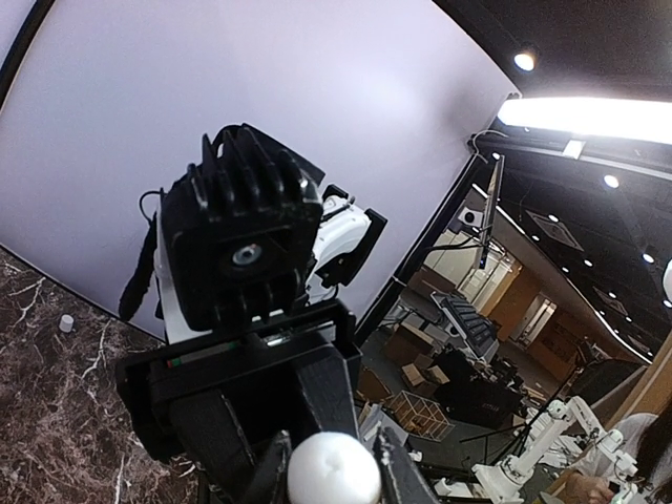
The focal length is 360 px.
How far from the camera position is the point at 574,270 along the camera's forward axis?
15.406 ft

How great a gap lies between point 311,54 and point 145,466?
76.7 cm

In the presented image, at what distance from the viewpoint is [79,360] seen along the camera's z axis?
49.0cm

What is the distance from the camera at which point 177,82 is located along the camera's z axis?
606mm

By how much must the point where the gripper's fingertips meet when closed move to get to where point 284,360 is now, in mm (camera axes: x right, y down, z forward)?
(-18, -16, 32)

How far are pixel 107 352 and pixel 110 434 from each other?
0.19 meters

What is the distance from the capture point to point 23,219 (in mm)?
610

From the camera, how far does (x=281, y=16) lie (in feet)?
1.97

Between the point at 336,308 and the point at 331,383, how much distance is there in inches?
1.59

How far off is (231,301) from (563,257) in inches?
232.72

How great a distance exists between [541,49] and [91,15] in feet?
9.04

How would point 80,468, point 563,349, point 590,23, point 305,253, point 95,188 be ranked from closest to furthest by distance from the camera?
1. point 305,253
2. point 80,468
3. point 95,188
4. point 590,23
5. point 563,349

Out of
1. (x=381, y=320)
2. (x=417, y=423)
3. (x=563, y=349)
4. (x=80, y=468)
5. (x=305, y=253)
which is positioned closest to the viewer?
(x=305, y=253)

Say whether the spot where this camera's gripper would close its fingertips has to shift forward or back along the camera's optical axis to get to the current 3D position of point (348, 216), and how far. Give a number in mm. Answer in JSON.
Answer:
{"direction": "forward", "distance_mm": 338}

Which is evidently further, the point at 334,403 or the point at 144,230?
the point at 144,230

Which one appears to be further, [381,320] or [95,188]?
[381,320]

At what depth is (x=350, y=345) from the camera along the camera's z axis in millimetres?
150

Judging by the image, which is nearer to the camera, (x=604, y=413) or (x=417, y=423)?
(x=604, y=413)

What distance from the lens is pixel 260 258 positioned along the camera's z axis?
0.09 metres

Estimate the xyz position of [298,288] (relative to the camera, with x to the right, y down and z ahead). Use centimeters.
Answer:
(-0.8, 1.0, 10.5)

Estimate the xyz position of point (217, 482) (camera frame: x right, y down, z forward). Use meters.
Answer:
(-0.033, 0.069, 0.091)

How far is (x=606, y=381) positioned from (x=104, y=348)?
110.77 inches

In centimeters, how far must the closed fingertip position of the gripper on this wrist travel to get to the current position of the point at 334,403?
2.4

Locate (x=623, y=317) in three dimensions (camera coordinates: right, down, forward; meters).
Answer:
(4.381, 0.949, 4.025)

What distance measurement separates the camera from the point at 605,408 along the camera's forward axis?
5.611 ft

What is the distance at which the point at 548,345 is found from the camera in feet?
15.06

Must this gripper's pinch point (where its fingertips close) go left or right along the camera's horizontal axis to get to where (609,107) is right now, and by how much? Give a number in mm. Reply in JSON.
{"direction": "right", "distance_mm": 395}
